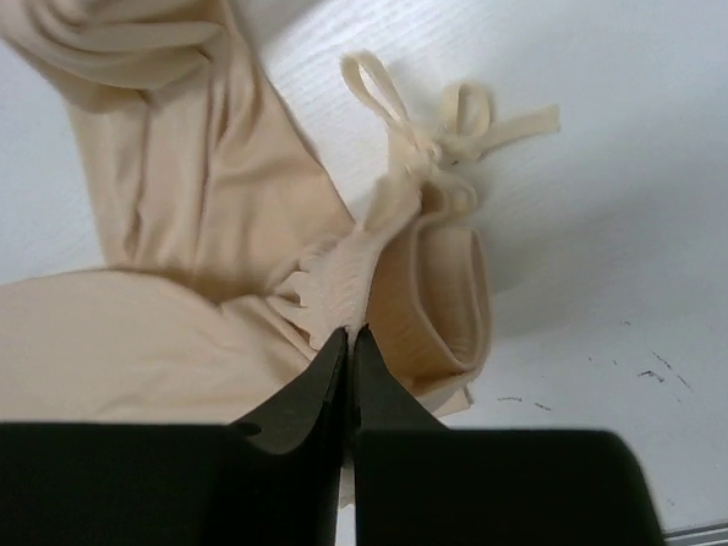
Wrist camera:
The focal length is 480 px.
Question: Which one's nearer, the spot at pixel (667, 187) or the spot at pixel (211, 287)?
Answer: spot at pixel (667, 187)

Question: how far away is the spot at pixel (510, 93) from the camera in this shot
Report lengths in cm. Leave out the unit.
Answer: 25

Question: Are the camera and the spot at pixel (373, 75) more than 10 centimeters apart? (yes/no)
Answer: yes

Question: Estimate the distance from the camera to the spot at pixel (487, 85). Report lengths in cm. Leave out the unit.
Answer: 25

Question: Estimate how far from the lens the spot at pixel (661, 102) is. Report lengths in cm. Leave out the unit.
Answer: 24

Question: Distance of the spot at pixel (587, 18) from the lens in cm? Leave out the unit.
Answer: 23

